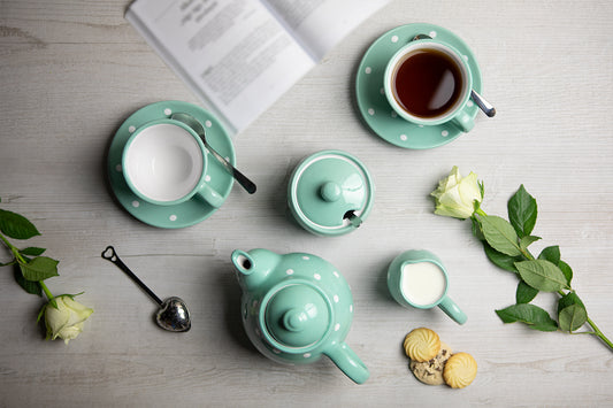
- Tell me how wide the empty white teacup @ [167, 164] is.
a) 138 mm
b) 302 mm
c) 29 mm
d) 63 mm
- a
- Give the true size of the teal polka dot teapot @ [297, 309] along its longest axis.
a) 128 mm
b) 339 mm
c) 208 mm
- c
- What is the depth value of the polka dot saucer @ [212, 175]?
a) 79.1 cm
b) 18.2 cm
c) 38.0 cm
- a
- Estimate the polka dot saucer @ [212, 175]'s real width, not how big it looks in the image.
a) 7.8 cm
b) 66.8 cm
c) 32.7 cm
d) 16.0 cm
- d
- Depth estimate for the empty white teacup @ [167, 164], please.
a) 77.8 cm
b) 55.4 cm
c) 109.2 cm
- a
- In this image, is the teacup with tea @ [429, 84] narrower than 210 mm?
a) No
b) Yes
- b
